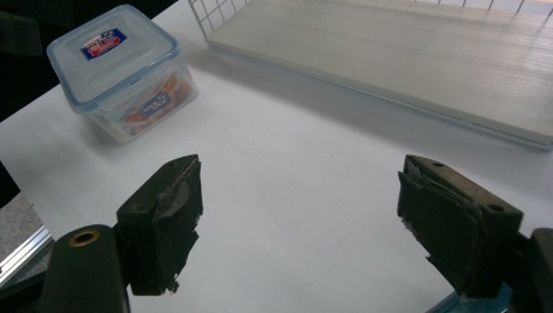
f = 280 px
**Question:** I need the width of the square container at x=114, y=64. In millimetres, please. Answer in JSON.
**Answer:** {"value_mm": 122}

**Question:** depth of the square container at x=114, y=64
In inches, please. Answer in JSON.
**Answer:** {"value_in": 11.8}

